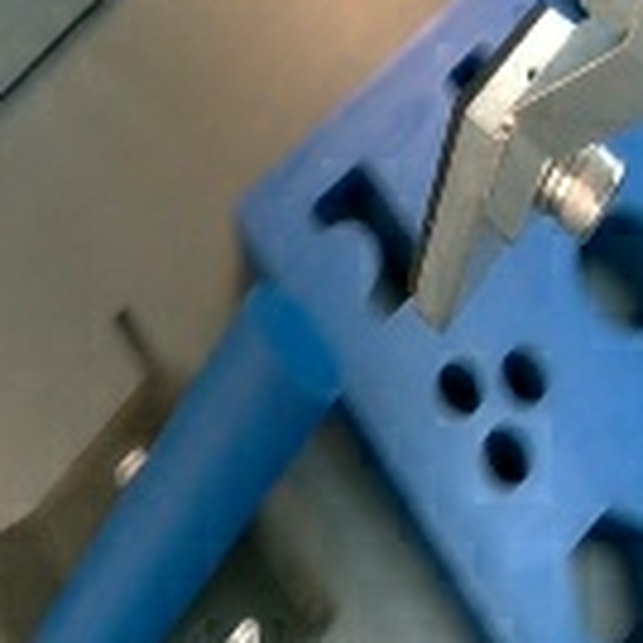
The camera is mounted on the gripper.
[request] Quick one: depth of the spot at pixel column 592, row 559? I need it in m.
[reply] 0.346
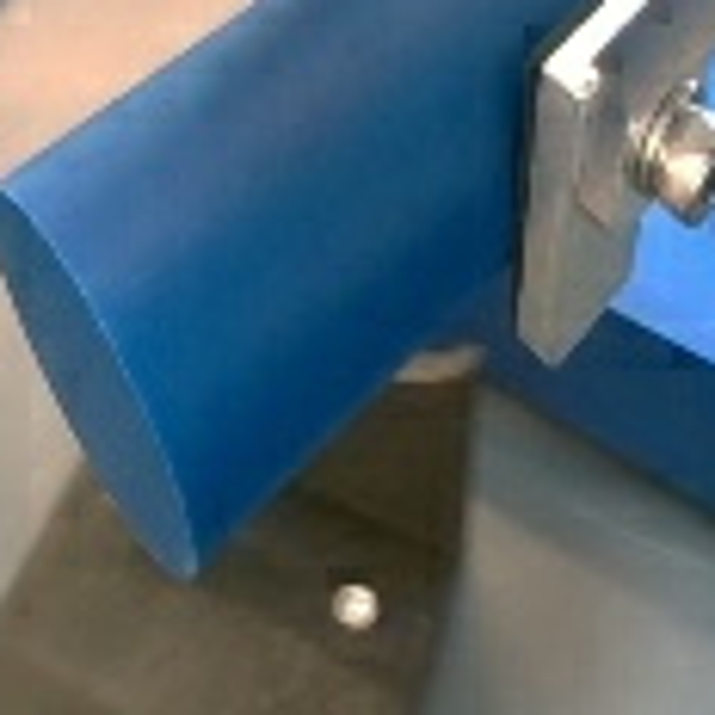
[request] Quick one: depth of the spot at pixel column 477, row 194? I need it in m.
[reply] 0.118
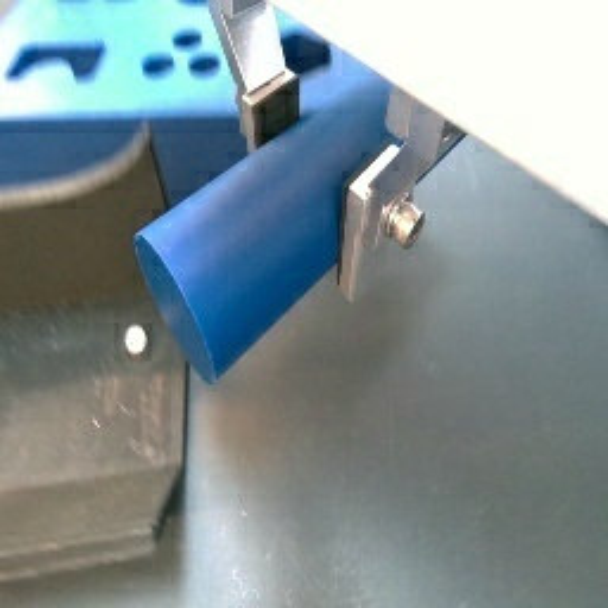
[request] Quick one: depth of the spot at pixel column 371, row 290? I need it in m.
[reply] 0.200
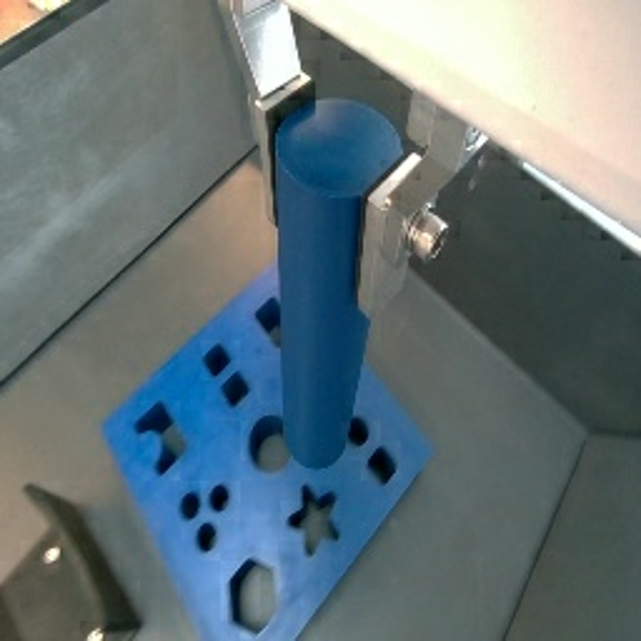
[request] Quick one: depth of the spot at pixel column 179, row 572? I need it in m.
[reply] 0.329
